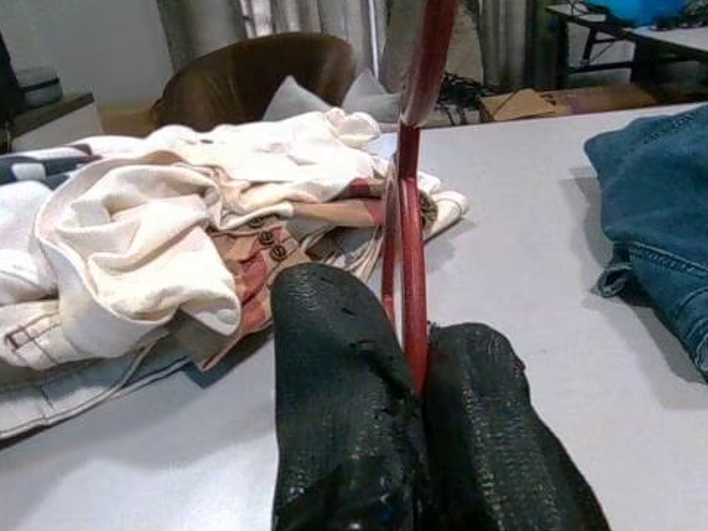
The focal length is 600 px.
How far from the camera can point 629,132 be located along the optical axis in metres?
0.520

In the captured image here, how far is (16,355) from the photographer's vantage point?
0.986 feet

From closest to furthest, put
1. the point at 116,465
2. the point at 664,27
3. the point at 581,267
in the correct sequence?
the point at 116,465
the point at 581,267
the point at 664,27

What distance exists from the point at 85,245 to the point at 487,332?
29.5 centimetres

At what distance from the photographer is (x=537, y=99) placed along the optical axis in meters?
1.484

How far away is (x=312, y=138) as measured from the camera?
516 millimetres

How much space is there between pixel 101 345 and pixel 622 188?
1.212 feet

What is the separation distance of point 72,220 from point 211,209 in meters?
0.082

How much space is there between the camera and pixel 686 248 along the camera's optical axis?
0.348 meters

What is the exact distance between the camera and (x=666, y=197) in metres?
0.403

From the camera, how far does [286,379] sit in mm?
76

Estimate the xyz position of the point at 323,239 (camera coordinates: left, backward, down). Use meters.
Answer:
(0.022, -0.438, -0.018)

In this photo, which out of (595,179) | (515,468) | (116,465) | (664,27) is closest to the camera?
(515,468)

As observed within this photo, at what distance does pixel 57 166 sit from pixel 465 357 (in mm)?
386

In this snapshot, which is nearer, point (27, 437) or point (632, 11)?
point (27, 437)

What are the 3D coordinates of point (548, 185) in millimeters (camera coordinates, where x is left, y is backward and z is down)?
(-188, -571, -76)

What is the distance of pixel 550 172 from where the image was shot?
60.3 centimetres

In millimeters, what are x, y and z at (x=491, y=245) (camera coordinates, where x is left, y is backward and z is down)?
(-110, -471, -15)

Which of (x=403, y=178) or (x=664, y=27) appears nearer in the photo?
(x=403, y=178)

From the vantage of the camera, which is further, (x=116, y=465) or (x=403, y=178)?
(x=116, y=465)

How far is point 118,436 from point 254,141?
0.241 metres

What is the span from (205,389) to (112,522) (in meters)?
0.095

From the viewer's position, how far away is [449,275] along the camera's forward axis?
0.439 m
